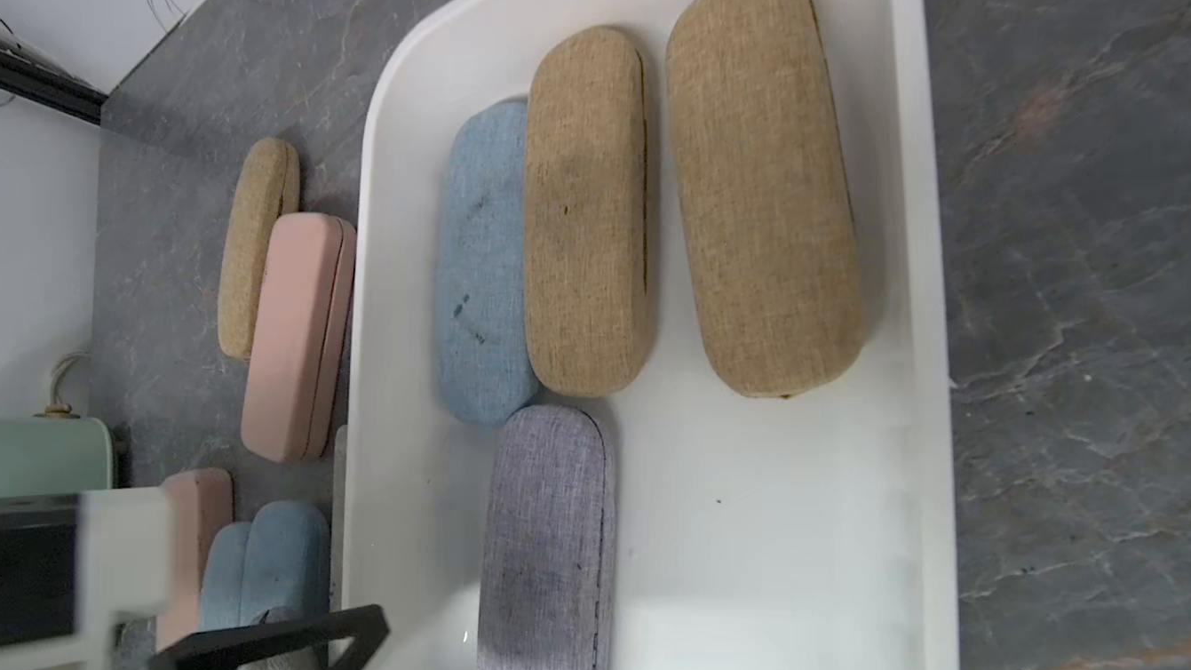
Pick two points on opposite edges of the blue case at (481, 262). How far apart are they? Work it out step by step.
Physical size ≈ 15.4 cm
Edges: (475, 115), (489, 425)
Apparent size = √((489 - 475)² + (425 - 115)²) = 310 px
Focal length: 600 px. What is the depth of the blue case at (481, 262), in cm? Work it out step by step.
Depth = focal length · physical size / apparent size = 600 · 15.4 / 310 = 29.8 cm
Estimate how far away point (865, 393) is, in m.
0.230
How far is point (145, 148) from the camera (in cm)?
65.3
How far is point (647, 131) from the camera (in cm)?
29.0
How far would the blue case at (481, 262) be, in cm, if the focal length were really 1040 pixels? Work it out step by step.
Depth = focal length · physical size / apparent size = 1040 · 15.4 / 310 = 51.7 cm
